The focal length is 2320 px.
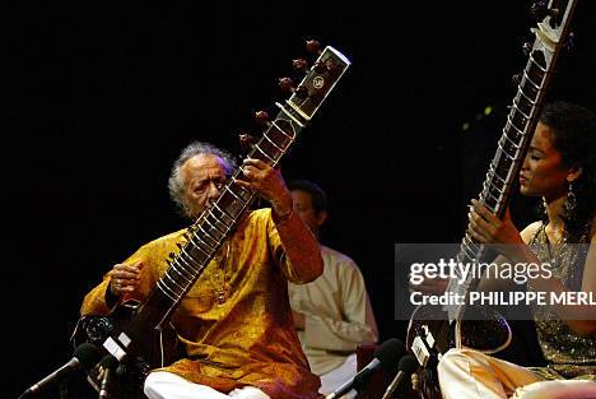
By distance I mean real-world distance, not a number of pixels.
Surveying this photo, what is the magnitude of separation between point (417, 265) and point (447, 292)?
1.96 feet

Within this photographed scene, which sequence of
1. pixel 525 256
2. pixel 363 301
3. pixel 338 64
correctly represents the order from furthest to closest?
pixel 363 301
pixel 338 64
pixel 525 256

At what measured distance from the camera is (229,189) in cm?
858

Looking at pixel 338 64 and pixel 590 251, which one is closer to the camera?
pixel 590 251

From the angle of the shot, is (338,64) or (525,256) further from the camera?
(338,64)

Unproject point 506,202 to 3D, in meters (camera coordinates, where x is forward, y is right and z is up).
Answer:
(6.97, 0.63, -0.01)

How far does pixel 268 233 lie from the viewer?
896 centimetres

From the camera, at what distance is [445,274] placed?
7.59 meters

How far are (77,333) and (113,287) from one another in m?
0.23

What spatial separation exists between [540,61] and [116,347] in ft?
8.04

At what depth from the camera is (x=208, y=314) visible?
8974mm

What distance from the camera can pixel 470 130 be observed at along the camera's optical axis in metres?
13.1

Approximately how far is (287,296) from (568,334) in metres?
2.11

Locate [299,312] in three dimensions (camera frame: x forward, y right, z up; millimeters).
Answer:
(12705, 10, -621)

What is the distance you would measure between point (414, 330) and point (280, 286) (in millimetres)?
1572

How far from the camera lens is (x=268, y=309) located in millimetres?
8901

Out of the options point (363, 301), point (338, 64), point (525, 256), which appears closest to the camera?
point (525, 256)

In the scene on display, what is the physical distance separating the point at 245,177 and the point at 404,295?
17.8ft

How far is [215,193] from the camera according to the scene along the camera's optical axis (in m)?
9.21

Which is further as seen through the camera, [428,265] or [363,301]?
[363,301]

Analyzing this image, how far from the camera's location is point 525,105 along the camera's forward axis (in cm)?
692

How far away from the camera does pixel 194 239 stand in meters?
8.71

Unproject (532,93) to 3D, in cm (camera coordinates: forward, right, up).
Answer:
(689, 70, 31)
